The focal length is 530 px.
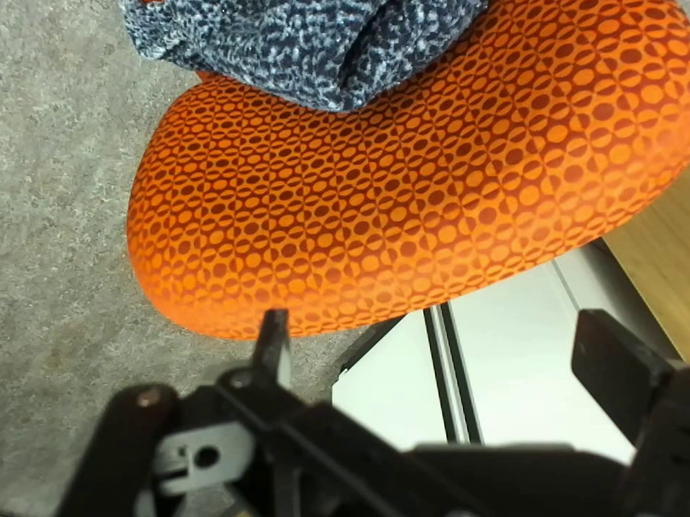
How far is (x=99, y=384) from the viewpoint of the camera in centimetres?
202.9

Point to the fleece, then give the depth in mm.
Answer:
[303, 43], 370 mm

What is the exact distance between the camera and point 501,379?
1.210 m

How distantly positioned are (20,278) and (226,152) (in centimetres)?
153.4

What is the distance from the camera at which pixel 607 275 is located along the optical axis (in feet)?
4.292

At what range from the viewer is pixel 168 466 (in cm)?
10.8

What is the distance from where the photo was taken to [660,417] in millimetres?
96

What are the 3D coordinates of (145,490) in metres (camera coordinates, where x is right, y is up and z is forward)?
(-0.032, -0.037, 0.083)

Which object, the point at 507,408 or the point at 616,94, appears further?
the point at 507,408

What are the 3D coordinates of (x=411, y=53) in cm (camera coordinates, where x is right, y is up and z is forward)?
(4.8, 15.0, 38.7)

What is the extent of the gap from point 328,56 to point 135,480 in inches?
12.98

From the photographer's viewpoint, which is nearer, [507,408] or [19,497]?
[507,408]

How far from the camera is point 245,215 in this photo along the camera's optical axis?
0.447 m

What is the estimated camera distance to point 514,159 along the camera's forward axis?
373mm

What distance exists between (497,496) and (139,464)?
5.9 centimetres

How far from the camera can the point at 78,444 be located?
2.273m

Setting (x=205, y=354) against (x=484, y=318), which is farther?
(x=205, y=354)

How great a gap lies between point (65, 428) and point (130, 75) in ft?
5.356
